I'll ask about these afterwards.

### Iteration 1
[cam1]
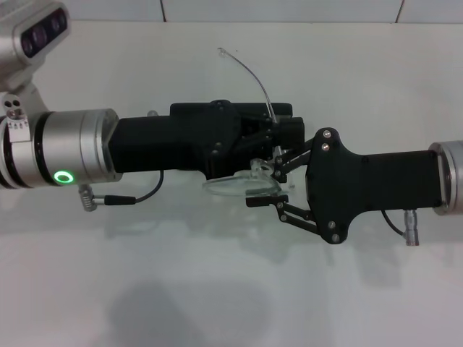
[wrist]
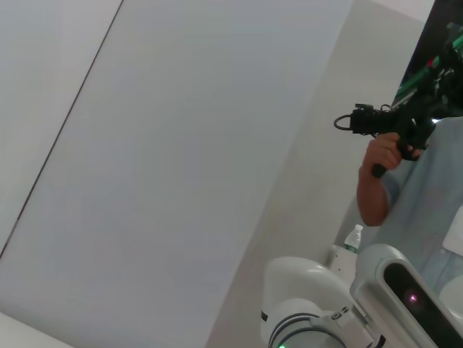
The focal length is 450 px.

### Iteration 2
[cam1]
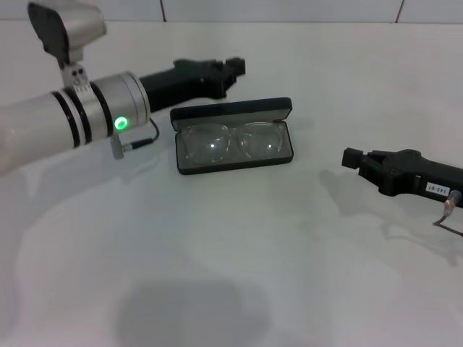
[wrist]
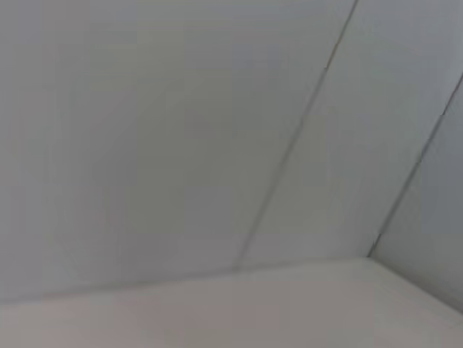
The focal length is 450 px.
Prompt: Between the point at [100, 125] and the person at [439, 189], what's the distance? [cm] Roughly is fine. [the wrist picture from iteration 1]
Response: about 70 centimetres

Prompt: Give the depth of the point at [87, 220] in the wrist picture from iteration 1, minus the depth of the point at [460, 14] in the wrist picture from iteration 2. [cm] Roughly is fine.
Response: 15 centimetres

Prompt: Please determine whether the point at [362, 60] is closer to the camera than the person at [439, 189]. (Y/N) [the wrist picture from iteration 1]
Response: N

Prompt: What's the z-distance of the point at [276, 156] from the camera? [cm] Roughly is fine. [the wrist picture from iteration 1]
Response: about 81 centimetres

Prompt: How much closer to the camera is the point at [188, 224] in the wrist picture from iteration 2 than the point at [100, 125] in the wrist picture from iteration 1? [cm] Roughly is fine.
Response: 37 centimetres

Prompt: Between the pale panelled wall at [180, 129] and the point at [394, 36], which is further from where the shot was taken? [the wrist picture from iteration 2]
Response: the point at [394, 36]

